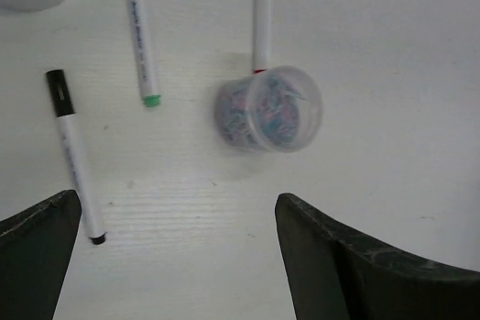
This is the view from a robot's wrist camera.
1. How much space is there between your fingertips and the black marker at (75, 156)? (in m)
0.123 m
